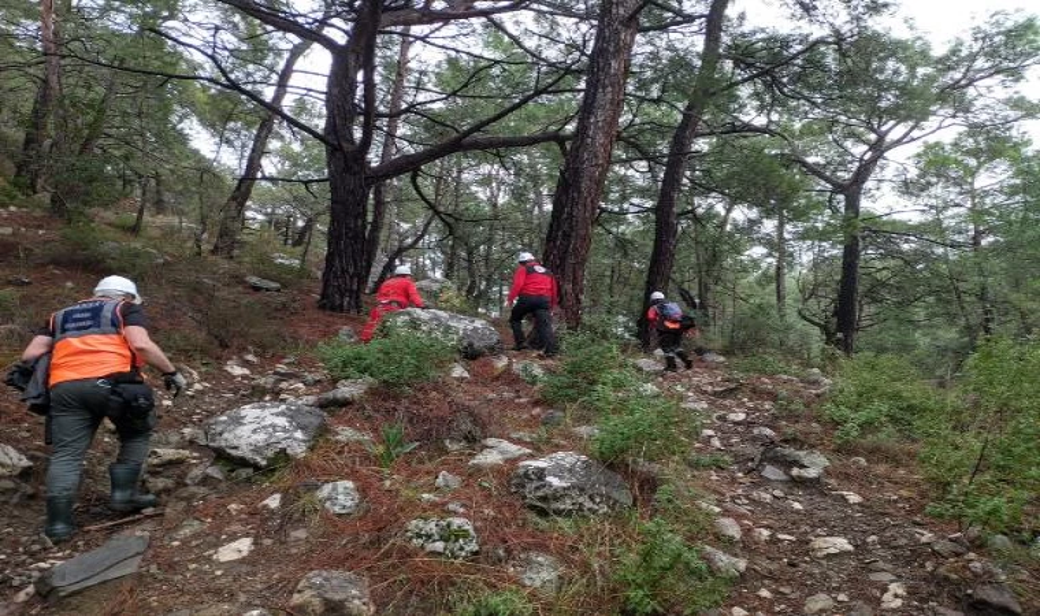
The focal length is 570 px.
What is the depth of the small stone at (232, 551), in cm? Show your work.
Opposite edges: (212, 559), (253, 542)
Real size: about 22.3 cm
Apparent size = sqrt((253 - 212)^2 + (559 - 542)^2) = 44 px
Distance from the camera = focal length * real size / apparent size = 570 * 22.3 / 44 = 288.9 cm
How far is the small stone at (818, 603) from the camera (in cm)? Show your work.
Opposite edges: (802, 609), (833, 599)
Real size: about 15.0 cm
Apparent size = sqrt((833 - 802)^2 + (609 - 599)^2) = 33 px
Distance from the camera = focal length * real size / apparent size = 570 * 15.0 / 33 = 259.1 cm
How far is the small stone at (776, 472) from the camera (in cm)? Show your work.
Opposite edges: (762, 467), (790, 480)
Real size: about 21.6 cm
Apparent size = sqrt((790 - 762)^2 + (480 - 467)^2) = 31 px
Distance from the camera = focal length * real size / apparent size = 570 * 21.6 / 31 = 397.2 cm
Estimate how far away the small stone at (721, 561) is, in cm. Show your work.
Opposite edges: (700, 553), (745, 571)
Real size: about 24.3 cm
Apparent size = sqrt((745 - 700)^2 + (571 - 553)^2) = 48 px
Distance from the camera = focal length * real size / apparent size = 570 * 24.3 / 48 = 288.6 cm
